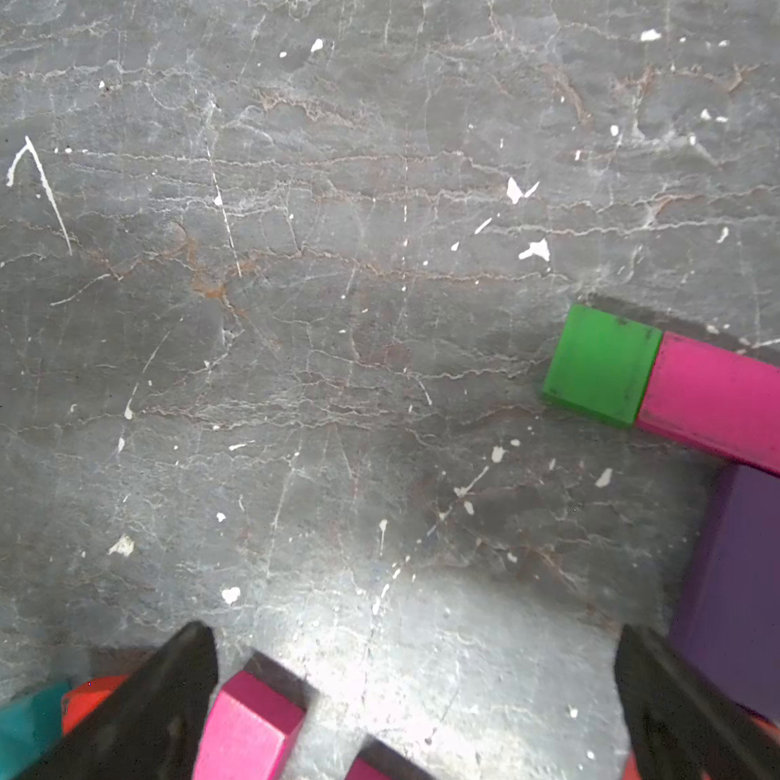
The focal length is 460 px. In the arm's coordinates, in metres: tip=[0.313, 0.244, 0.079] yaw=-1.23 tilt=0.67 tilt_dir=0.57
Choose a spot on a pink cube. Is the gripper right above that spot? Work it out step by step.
Pink cube: pixel (721, 402)
Spot straight below the gripper: (459, 576)
Error right in the image: about 0.082 m
Error up in the image: about 0.054 m
Image right, in the arm's axes = (cos(yaw), sin(yaw)) = (cos(-1.23), sin(-1.23)) = (0.334, -0.942)
Image up, in the arm's axes = (-sin(yaw), cos(yaw)) = (0.942, 0.334)
Move = error right * image right + error up * image up = 0.082 * (0.334, -0.942) + 0.054 * (0.942, 0.334) = (0.078, -0.059) m
Goal = tip + move = (0.313, 0.244) + (0.078, -0.059) = (0.391, 0.185) m
Distance to move = sqrt(0.078^2 + (-0.059)^2) = 0.098 m
Lined up (within 0.02 m)? 0.098 >= 0.02, so no
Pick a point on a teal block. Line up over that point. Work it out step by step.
Teal block: pixel (13, 734)
Spot straight below the gripper: (459, 576)
Error right in the image: about -0.158 m
Error up in the image: about -0.054 m
Image right, in the arm's axes = (cos(yaw), sin(yaw)) = (cos(-1.23), sin(-1.23)) = (0.334, -0.942)
Image up, in the arm's axes = (-sin(yaw), cos(yaw)) = (0.942, 0.334)
Move = error right * image right + error up * image up = -0.158 * (0.334, -0.942) + (-0.054) * (0.942, 0.334) = (-0.104, 0.131) m
Goal = tip + move = (0.313, 0.244) + (-0.104, 0.131) = (0.209, 0.375) m
Distance to move = sqrt((-0.104)^2 + 0.131^2) = 0.167 m
Already lined up (within 0.02 m)? 0.167 >= 0.02, so no
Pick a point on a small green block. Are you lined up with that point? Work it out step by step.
Small green block: pixel (607, 348)
Spot straight below the gripper: (459, 576)
Error right in the image: about 0.049 m
Error up in the image: about 0.071 m
Image right, in the arm's axes = (cos(yaw), sin(yaw)) = (cos(-1.23), sin(-1.23)) = (0.334, -0.942)
Image up, in the arm's axes = (-sin(yaw), cos(yaw)) = (0.942, 0.334)
Move = error right * image right + error up * image up = 0.049 * (0.334, -0.942) + 0.071 * (0.942, 0.334) = (0.083, -0.022) m
Goal = tip + move = (0.313, 0.244) + (0.083, -0.022) = (0.396, 0.222) m
Distance to move = sqrt(0.083^2 + (-0.022)^2) = 0.086 m
Lined up (within 0.02 m)? 0.086 >= 0.02, so no
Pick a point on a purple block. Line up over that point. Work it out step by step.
Purple block: pixel (761, 561)
Spot straight below the gripper: (459, 576)
Error right in the image: about 0.089 m
Error up in the image: about 0.011 m
Image right, in the arm's axes = (cos(yaw), sin(yaw)) = (cos(-1.23), sin(-1.23)) = (0.334, -0.942)
Image up, in the arm's axes = (-sin(yaw), cos(yaw)) = (0.942, 0.334)
Move = error right * image right + error up * image up = 0.089 * (0.334, -0.942) + 0.011 * (0.942, 0.334) = (0.040, -0.080) m
Goal = tip + move = (0.313, 0.244) + (0.040, -0.080) = (0.353, 0.164) m
Distance to move = sqrt(0.040^2 + (-0.080)^2) = 0.089 m
Already lined up (within 0.02 m)? 0.089 >= 0.02, so no
